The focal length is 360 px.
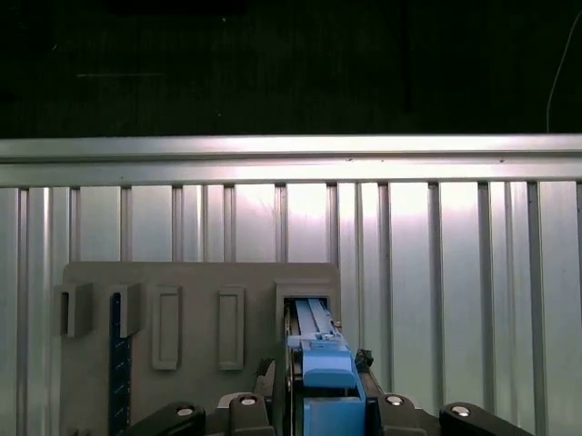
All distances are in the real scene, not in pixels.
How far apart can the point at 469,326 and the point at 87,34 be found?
1.272 meters

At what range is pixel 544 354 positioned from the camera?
0.911 feet

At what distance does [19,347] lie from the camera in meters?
0.269

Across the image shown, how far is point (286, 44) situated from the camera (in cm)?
109.1

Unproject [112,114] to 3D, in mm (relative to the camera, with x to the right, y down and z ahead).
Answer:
(-532, -325, 1073)

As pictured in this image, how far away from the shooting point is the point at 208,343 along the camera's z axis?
10.29 inches

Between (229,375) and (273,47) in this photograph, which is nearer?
(229,375)

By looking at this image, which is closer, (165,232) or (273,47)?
(165,232)

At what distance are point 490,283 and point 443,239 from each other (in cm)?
5.1

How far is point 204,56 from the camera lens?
1082 millimetres

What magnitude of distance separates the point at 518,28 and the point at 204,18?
38.83 inches

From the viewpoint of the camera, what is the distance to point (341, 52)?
1094mm

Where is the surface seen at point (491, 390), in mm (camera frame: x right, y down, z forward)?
(157, 130, 277)

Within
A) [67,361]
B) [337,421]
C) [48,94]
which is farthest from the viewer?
[48,94]

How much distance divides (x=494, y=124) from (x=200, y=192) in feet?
3.719

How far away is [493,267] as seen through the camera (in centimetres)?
27.9

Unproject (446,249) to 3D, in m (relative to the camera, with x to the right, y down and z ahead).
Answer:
(0.121, 0.021, 0.279)

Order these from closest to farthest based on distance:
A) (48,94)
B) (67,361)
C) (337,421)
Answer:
(337,421) < (67,361) < (48,94)

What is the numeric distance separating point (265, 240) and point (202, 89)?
93.9 cm

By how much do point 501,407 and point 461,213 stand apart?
153mm

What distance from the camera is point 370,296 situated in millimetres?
277

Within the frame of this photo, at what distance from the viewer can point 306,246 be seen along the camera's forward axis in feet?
0.906

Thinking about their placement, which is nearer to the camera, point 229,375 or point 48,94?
point 229,375
